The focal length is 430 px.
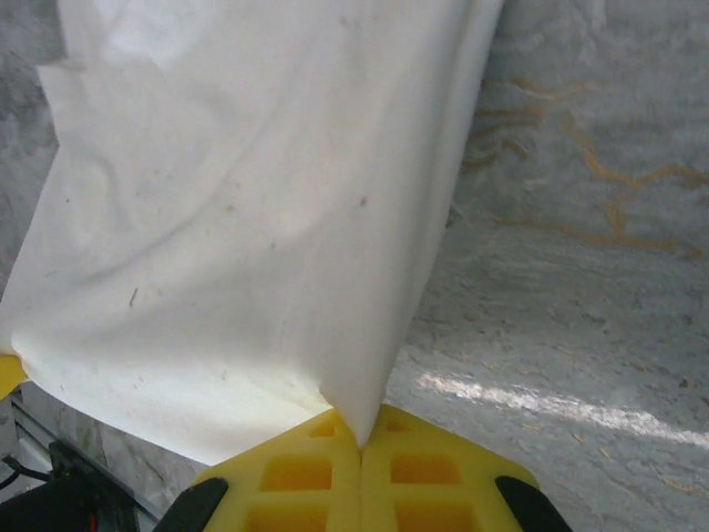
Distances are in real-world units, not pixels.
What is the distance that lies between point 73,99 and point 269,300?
0.771 ft

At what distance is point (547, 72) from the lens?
0.11m

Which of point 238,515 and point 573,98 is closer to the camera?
point 238,515

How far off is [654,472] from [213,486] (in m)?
0.11

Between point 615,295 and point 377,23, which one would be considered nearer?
point 615,295

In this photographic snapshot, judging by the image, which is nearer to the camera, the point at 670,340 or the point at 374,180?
the point at 670,340

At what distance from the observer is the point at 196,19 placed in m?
0.19

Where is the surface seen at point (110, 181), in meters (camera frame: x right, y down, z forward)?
(-0.156, -0.054, 0.273)

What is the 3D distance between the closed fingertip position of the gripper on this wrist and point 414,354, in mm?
59

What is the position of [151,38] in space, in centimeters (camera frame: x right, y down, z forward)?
(-10.7, -11.9, 22.3)

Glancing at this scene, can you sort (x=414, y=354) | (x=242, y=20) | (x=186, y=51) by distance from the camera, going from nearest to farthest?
(x=414, y=354) < (x=242, y=20) < (x=186, y=51)

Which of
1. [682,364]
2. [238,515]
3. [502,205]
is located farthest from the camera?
[502,205]

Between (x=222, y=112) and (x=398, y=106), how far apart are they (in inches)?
3.75

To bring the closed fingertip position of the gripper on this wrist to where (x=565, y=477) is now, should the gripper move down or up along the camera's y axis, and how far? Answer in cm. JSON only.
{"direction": "down", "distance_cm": 2.4}

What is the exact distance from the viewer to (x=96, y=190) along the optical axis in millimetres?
286

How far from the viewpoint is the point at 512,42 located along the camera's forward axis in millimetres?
113

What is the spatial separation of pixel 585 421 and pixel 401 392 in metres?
0.06

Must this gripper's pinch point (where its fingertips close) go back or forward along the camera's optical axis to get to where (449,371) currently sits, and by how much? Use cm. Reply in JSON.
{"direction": "forward", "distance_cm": 4.8}

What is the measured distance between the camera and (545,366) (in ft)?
0.40

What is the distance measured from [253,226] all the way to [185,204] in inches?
2.06

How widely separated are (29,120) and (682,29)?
0.47m

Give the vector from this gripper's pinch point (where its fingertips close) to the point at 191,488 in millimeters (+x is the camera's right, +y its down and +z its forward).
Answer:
(-25, -3, -31)

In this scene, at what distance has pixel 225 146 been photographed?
19.3cm

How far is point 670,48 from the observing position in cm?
9.2

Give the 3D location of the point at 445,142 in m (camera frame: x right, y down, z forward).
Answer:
(0.026, -0.036, 0.127)

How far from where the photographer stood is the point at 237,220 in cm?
19.4

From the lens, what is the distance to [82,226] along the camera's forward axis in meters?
0.31
